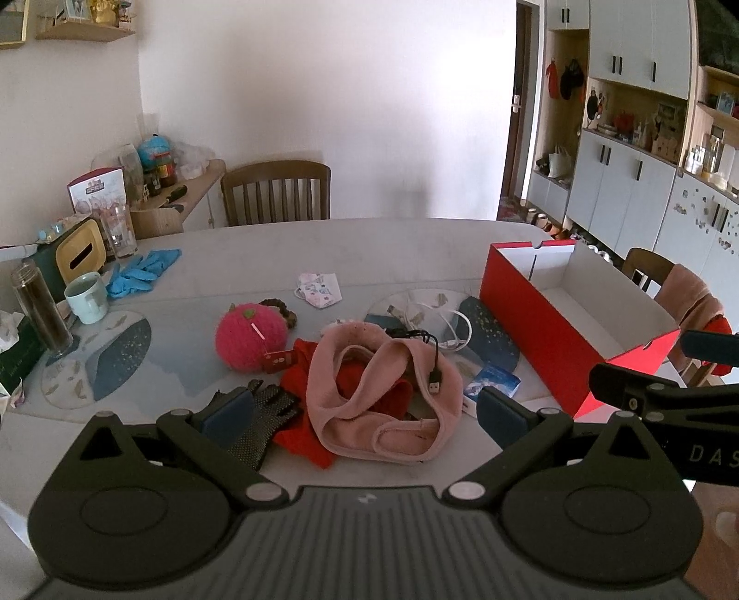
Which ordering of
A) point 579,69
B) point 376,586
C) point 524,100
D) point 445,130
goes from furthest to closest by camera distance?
point 524,100
point 579,69
point 445,130
point 376,586

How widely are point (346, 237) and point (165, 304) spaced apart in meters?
0.419

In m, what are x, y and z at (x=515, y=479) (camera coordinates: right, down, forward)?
(0.032, 0.036, 0.063)

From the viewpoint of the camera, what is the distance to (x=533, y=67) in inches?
90.10

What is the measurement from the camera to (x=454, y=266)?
68.7 cm

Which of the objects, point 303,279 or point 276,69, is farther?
point 276,69

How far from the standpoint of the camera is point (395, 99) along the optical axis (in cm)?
125.7

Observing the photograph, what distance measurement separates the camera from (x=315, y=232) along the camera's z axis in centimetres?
80.3

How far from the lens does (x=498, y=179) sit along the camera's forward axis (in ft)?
5.075

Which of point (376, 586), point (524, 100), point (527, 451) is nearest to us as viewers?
point (376, 586)

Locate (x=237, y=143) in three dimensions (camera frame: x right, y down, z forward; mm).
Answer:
(-539, -695, 1266)

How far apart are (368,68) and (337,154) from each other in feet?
1.328

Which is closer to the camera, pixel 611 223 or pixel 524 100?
pixel 611 223

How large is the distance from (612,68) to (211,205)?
266.3 cm

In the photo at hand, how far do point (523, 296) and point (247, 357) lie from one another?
0.383m

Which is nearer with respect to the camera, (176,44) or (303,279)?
(303,279)

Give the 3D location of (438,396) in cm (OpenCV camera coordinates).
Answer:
(8.4, 10.1, 39.2)

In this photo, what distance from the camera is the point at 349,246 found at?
746 mm

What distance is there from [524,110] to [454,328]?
3165 mm

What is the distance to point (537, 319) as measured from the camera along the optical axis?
0.433 meters

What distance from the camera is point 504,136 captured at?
1.409 m

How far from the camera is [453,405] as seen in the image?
1.231ft

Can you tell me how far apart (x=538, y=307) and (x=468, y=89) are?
1.288 meters
